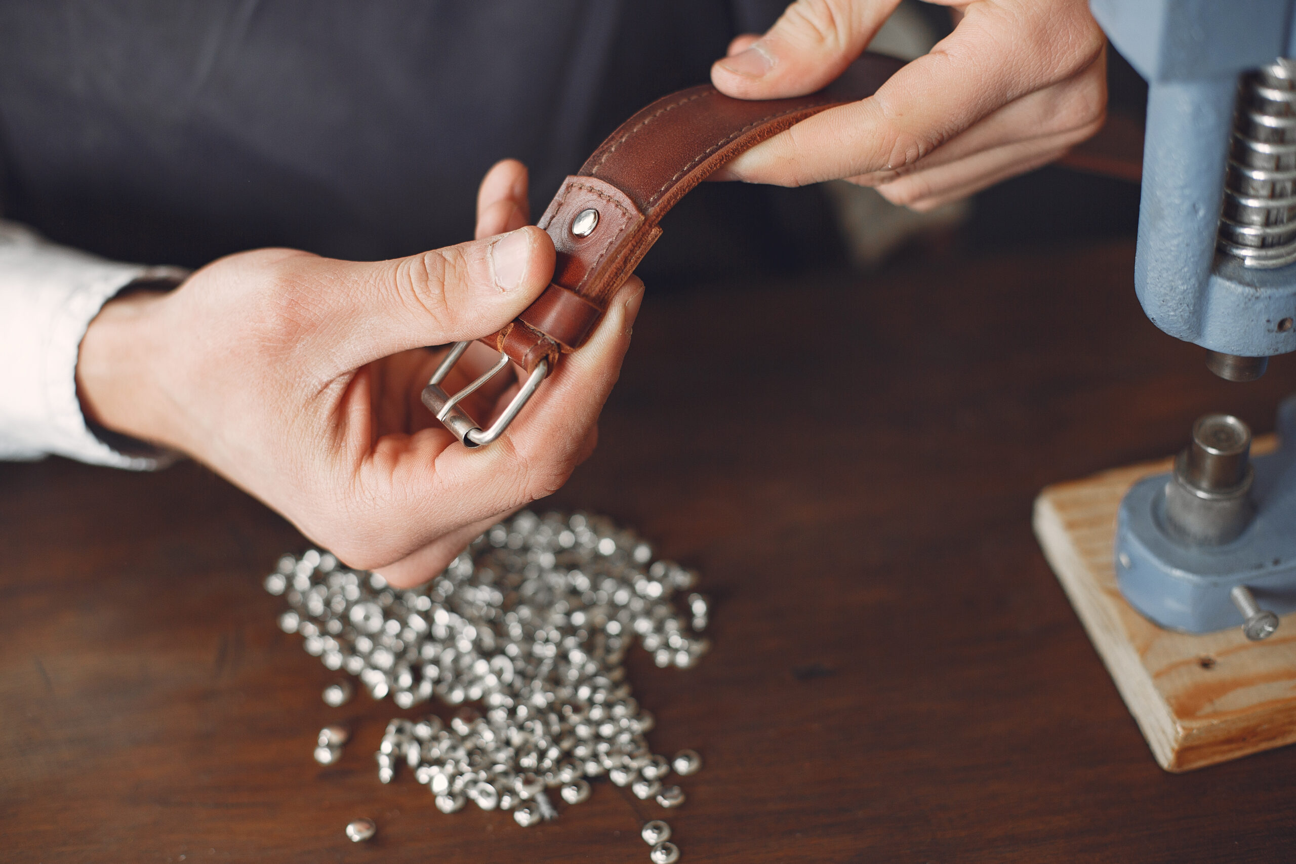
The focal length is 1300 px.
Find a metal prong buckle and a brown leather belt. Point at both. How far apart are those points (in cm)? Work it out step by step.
Metal prong buckle: at (457, 413), depth ≈ 38.7 cm
Brown leather belt: at (629, 220), depth ≈ 37.4 cm
Gap in the image plane ≈ 7.5 cm
Depth gap = 38.7 - 37.4 = 1.3 cm
Straight-line distance = sqrt(gap in the image plane^2 + depth gap^2) = sqrt(7.5^2 + 1.3^2) = 7.6 cm
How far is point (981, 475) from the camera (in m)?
0.490
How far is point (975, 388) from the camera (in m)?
0.523
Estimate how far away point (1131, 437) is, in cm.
49.6
